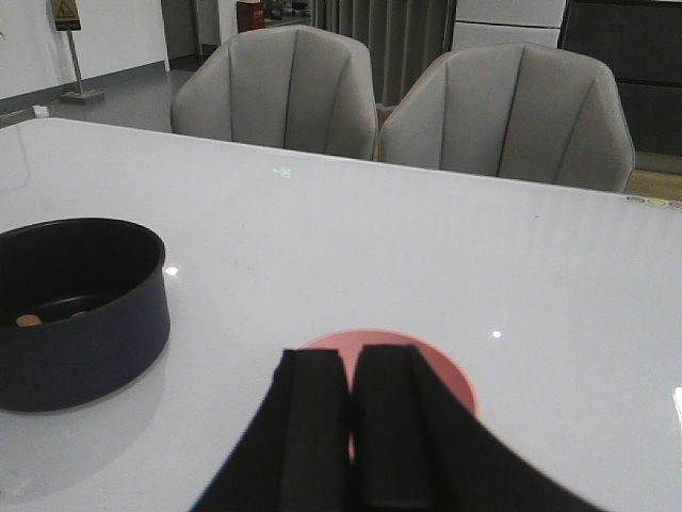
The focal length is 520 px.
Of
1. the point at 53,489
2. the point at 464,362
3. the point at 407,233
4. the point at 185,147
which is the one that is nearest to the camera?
the point at 53,489

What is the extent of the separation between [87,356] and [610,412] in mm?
403

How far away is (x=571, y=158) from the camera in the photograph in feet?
3.360

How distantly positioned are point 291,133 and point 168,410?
93.2 cm

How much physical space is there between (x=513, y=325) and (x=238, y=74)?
3.089ft

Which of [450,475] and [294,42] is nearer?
[450,475]

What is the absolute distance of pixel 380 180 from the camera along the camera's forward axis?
0.836 m

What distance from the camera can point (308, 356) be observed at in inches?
4.29

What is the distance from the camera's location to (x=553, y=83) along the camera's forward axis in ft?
3.448

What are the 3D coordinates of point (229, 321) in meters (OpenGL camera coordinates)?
(-0.105, -0.075, -0.507)

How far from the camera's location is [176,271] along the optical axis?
58.4 cm

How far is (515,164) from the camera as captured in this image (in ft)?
3.645

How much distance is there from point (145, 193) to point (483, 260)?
486 mm

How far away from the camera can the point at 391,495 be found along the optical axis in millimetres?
76

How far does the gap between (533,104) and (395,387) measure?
109.2 cm

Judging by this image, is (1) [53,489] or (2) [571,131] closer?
(1) [53,489]

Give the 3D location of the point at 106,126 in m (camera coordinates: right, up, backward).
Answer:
(-0.461, 0.233, -1.051)

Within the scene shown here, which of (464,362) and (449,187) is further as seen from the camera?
(449,187)

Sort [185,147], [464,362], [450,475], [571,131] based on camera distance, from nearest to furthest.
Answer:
1. [450,475]
2. [464,362]
3. [185,147]
4. [571,131]

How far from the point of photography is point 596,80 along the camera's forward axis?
101.0 centimetres

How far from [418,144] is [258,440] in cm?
106.7

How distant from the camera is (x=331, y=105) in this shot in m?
1.169

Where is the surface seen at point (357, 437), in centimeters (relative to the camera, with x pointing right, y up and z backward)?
(0.3, -3.2, -8.8)
